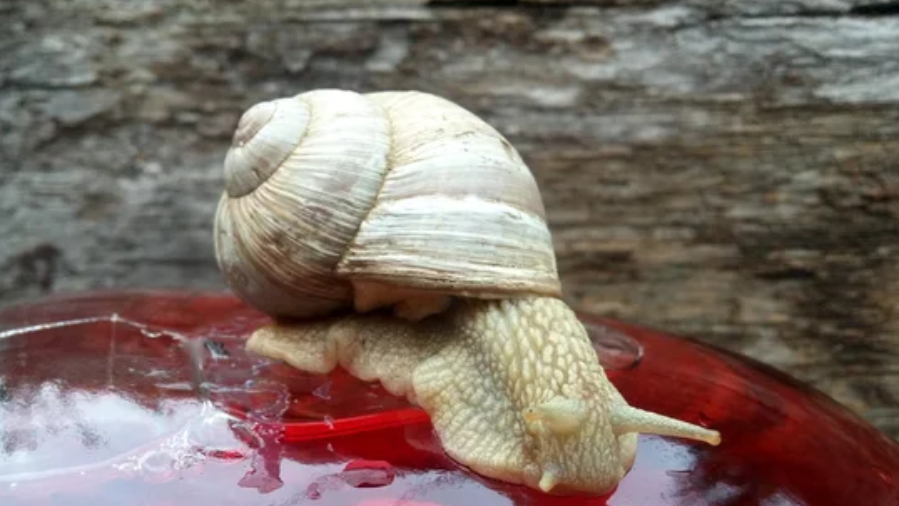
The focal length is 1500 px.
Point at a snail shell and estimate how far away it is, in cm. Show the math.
Location: (378, 207)
Edges: (221, 197), (545, 221)
Apparent size = √((545 − 221)² + (221 − 197)²) = 325 px
Real size ≈ 3.7 cm
Distance from the camera = focal length × real size / apparent size = 1500 × 3.7 / 325 = 17.1 cm
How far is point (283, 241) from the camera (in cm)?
17.5
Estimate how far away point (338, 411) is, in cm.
17.1
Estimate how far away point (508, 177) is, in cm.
17.1
